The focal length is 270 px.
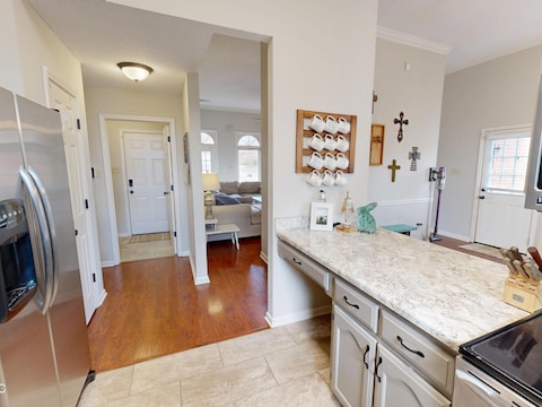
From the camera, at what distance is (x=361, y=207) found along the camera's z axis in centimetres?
226

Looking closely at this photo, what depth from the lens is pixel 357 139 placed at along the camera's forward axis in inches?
94.3

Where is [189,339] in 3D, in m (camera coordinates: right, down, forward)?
(-0.66, 1.11, 2.25)

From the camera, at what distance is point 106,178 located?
12.3 feet

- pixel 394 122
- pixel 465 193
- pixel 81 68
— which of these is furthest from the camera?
pixel 465 193

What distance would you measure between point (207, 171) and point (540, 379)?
7.22m

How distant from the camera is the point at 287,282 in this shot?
92.4 inches

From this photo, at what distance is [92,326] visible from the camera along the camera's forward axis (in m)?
2.49

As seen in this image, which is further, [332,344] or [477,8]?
[477,8]

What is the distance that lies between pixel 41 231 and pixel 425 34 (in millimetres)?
4601

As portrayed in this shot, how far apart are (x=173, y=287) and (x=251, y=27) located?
2.75 metres

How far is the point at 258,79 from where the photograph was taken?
467cm

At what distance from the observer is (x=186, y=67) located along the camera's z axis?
2.84 m

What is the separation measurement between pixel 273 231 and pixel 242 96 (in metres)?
4.44

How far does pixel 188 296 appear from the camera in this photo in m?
3.00

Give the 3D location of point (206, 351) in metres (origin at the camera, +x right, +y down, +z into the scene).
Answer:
(-0.49, 1.12, 2.11)

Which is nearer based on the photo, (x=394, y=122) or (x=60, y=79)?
(x=60, y=79)

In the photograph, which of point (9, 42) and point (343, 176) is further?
point (343, 176)

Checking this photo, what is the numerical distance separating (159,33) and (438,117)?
13.4 ft

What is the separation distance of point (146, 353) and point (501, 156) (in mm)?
5561

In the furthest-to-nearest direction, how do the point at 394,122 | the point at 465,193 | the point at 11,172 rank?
the point at 465,193, the point at 394,122, the point at 11,172

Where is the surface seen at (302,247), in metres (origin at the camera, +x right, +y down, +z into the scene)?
(0.22, 0.30, 1.84)

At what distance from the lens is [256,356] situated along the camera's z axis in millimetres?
2022
